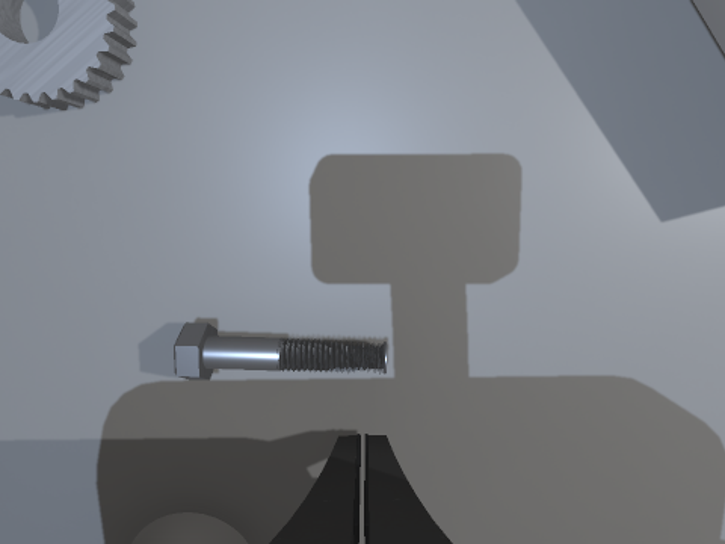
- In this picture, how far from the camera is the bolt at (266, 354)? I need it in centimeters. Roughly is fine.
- Around 10 centimeters
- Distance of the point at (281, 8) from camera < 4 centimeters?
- No
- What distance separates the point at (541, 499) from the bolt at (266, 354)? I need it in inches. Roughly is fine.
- Around 3 inches
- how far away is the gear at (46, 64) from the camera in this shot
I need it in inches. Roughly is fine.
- Around 4 inches
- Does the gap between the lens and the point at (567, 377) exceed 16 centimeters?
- No
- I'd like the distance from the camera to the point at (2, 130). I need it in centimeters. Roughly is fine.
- Around 10 centimeters
